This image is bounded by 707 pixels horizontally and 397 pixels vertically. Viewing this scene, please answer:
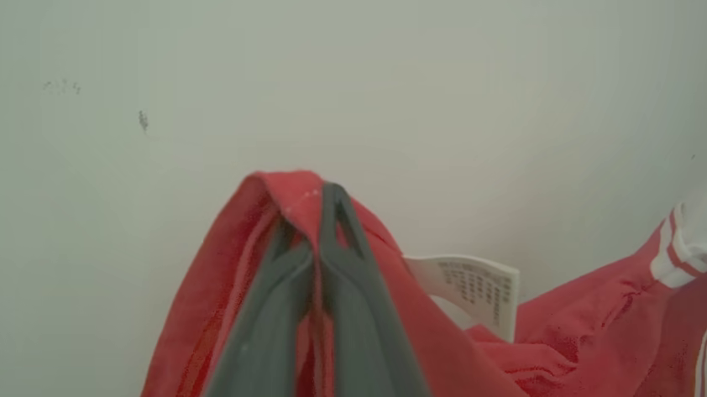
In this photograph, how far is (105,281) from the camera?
0.710 ft

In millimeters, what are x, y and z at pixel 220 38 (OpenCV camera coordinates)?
(-70, -85, 207)

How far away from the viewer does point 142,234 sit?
218 millimetres

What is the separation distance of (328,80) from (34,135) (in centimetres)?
15.9

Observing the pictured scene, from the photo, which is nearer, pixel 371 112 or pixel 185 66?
pixel 185 66

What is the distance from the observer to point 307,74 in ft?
0.778

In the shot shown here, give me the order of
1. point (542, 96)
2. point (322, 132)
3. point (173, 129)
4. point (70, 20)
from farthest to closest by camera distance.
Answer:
point (542, 96), point (322, 132), point (173, 129), point (70, 20)

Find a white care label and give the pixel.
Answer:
[474,286]

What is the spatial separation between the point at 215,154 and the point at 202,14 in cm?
7.4

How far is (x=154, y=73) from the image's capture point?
7.71 inches

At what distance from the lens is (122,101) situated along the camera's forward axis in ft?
0.631

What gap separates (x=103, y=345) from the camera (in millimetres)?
228

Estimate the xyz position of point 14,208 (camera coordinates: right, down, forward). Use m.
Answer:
(-0.167, 0.005, 0.183)

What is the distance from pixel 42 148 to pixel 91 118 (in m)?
0.027

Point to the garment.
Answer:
(528,371)

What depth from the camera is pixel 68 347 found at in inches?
8.56

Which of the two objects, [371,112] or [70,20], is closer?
[70,20]

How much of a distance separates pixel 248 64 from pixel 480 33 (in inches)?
10.12

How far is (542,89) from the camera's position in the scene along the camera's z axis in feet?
1.560
